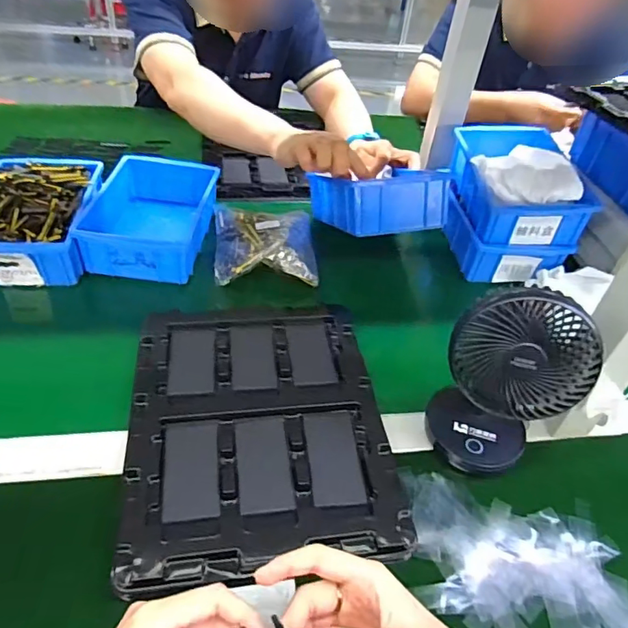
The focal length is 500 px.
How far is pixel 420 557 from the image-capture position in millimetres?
399

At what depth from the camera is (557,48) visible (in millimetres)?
1065

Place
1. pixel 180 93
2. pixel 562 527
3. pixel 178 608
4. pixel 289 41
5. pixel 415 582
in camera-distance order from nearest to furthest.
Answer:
pixel 178 608 < pixel 415 582 < pixel 562 527 < pixel 180 93 < pixel 289 41

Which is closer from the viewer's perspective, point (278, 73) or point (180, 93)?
point (180, 93)

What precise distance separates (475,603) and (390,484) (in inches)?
4.09

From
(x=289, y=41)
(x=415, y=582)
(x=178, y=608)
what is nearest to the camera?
(x=178, y=608)

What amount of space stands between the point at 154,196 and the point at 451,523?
58.5 cm

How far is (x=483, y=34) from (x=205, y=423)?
0.607 m

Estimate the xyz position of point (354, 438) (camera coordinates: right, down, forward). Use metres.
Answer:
(0.036, 0.110, 0.442)

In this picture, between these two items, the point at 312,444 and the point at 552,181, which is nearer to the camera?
the point at 312,444

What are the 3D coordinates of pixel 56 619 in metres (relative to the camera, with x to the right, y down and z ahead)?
(-0.187, 0.222, 0.361)

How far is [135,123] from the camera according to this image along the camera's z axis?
963 millimetres

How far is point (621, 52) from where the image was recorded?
996 millimetres

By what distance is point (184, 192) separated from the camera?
733mm

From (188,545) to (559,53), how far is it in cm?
118.0

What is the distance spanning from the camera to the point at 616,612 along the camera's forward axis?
0.377 meters

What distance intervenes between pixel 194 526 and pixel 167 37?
0.735m

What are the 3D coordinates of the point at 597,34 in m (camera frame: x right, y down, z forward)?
(0.565, -0.556, 1.008)

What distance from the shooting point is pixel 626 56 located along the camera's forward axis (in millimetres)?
997

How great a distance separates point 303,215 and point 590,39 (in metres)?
0.774

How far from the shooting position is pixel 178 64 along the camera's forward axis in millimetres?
745

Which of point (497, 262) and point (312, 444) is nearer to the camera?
point (312, 444)

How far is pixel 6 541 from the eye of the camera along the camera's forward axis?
0.383 metres
